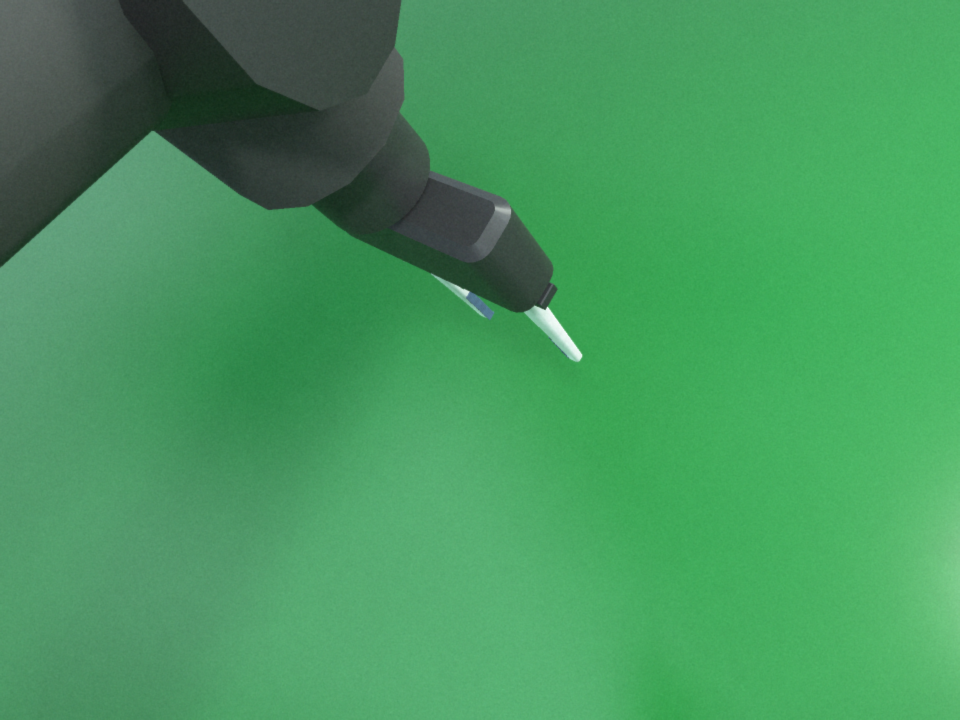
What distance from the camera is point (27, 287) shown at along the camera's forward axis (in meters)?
1.132

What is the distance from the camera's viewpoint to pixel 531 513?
0.616m

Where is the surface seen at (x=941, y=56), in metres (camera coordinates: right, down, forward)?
(0.504, -0.331, 0.790)

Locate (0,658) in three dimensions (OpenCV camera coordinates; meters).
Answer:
(-0.467, 0.291, 0.705)

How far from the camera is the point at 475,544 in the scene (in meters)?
0.615

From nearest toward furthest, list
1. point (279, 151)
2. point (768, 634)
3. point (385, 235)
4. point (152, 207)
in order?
point (279, 151)
point (385, 235)
point (768, 634)
point (152, 207)

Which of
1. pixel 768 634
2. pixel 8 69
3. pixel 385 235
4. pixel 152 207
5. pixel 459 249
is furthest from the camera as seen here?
pixel 152 207

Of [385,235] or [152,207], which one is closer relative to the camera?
[385,235]

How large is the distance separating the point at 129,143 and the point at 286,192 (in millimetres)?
61

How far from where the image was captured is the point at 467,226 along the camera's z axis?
24.0cm

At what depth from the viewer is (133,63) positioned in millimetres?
133

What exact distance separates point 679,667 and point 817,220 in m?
0.448

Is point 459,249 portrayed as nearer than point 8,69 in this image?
No

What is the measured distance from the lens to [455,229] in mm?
242

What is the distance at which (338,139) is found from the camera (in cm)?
19.7

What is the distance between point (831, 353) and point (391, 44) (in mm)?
546

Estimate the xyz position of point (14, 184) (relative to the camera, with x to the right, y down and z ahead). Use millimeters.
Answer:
(-75, -28, 117)

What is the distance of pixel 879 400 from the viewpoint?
57.7 cm

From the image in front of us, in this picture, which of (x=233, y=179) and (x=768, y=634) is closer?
(x=233, y=179)

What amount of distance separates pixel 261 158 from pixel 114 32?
6.5 centimetres

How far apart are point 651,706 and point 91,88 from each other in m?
0.504

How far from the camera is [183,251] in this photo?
1048 mm

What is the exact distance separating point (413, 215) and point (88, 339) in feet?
2.952
